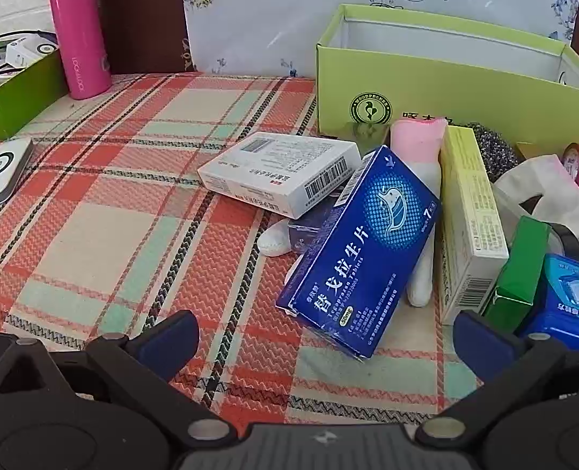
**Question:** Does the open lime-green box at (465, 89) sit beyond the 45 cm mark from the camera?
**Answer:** Nope.

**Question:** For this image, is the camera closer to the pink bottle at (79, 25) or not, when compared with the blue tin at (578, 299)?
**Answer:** Nope.

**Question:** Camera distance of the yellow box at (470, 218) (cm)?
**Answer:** 19.2 cm.

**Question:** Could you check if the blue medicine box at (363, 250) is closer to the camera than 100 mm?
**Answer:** Nope.

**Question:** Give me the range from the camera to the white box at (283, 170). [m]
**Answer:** 0.256 m.

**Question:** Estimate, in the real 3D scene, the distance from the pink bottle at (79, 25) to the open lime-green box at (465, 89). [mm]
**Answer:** 463 mm.

